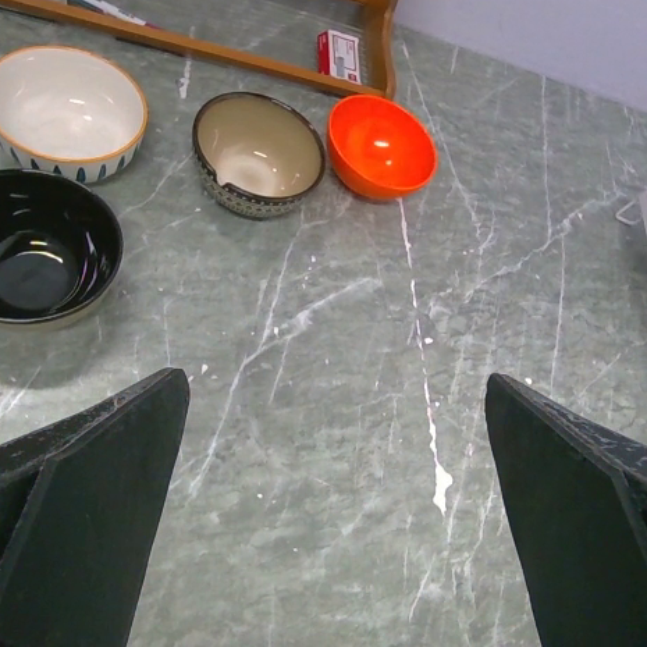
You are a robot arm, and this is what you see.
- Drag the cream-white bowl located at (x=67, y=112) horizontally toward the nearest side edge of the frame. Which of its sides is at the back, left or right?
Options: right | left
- right
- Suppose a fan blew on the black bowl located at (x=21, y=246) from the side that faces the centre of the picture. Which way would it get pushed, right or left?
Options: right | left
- left
